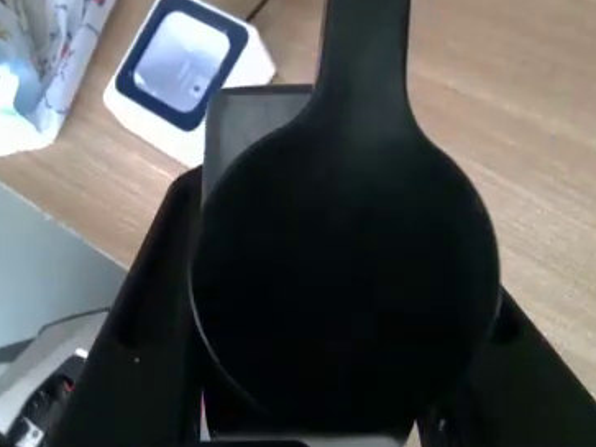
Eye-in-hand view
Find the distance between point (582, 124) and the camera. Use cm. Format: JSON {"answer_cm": 41.6}
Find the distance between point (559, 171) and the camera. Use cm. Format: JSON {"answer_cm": 41.0}
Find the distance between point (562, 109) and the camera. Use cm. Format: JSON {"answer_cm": 42.0}
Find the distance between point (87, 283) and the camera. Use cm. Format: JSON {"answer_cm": 120.5}
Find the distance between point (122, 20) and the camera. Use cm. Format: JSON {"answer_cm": 49.0}
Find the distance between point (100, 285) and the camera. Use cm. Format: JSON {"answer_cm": 120.0}
